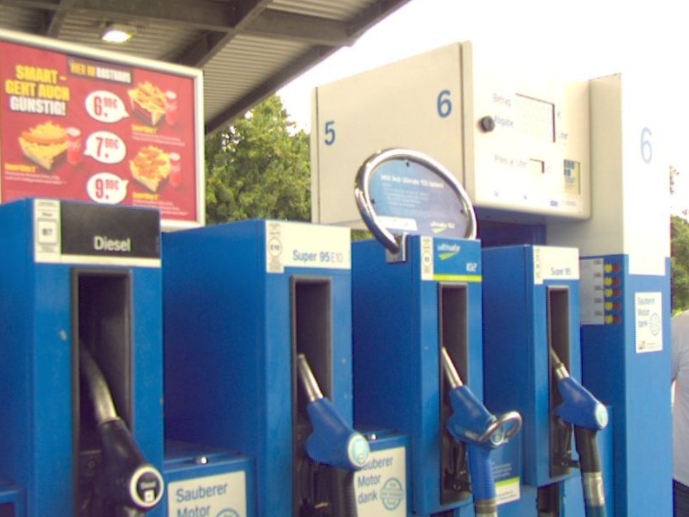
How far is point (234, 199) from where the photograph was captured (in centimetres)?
166

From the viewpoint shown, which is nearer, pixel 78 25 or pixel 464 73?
pixel 78 25

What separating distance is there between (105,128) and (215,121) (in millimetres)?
243

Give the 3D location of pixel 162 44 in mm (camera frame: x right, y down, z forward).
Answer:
(-294, -329, 1392)

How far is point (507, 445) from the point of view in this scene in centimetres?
1096

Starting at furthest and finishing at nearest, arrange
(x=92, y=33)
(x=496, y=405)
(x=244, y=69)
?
(x=496, y=405), (x=244, y=69), (x=92, y=33)

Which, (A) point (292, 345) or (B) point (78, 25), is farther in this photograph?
(A) point (292, 345)

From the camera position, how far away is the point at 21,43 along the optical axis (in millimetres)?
1483

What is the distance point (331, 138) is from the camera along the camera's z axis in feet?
7.39

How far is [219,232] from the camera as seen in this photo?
67.7 inches

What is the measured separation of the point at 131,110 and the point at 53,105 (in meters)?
0.15

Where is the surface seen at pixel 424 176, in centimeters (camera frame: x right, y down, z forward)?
(16, -16, 183)

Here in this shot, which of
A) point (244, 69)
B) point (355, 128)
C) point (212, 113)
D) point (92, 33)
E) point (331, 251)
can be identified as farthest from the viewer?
point (355, 128)

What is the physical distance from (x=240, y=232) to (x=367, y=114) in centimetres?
57

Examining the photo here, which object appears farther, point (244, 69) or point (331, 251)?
point (331, 251)

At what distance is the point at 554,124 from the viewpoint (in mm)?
1893

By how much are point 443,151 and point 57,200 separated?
0.94 m

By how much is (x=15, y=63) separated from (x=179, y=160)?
0.36 meters

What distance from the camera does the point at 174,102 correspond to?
1546 mm

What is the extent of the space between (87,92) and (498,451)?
972cm

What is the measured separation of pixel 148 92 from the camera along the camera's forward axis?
5.39ft

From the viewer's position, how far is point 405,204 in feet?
5.37

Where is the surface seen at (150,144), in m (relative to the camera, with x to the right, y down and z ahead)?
(-0.34, -0.19, 1.51)
